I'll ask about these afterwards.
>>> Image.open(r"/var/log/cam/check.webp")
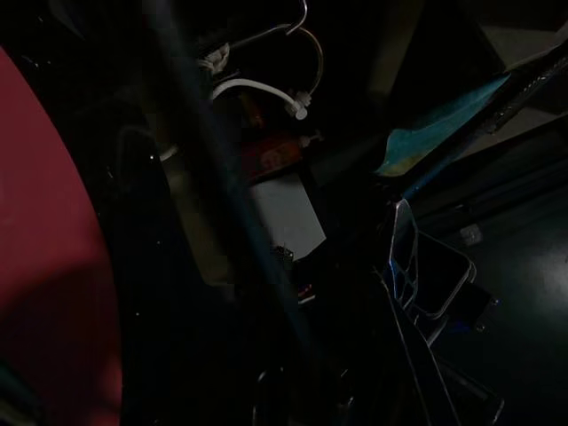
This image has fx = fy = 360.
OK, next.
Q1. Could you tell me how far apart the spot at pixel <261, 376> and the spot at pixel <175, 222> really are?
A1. 9.9 cm

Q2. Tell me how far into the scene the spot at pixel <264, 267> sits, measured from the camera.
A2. 6.8 cm

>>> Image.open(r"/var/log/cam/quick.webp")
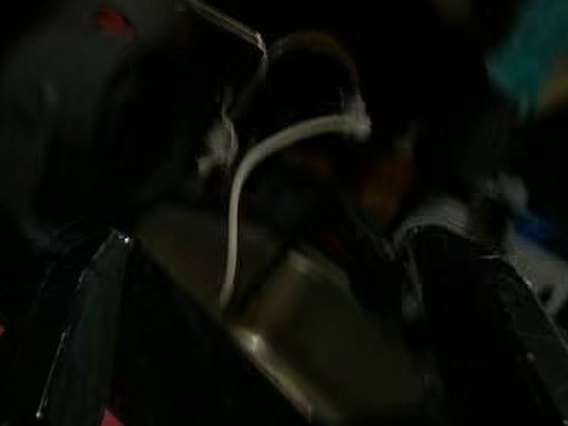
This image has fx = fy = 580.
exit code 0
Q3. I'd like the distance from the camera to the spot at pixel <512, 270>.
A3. 8.7 cm

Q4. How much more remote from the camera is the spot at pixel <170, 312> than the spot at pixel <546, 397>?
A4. 36.7 cm

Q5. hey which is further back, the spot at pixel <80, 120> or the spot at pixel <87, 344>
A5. the spot at pixel <80, 120>

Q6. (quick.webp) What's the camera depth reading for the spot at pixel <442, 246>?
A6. 10.2 cm

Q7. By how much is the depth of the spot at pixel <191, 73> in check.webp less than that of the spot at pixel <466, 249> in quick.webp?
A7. 3.5 cm

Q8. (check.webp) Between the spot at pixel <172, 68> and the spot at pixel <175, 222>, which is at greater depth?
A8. the spot at pixel <175, 222>

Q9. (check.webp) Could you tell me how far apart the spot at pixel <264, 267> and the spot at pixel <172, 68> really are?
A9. 3.8 cm

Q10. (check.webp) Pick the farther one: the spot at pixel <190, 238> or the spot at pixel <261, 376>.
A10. the spot at pixel <190, 238>

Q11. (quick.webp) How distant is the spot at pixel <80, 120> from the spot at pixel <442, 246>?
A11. 38.0 cm

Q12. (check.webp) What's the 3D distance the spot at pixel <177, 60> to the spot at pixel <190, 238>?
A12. 10.4 cm

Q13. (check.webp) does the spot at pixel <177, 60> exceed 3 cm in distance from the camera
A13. yes

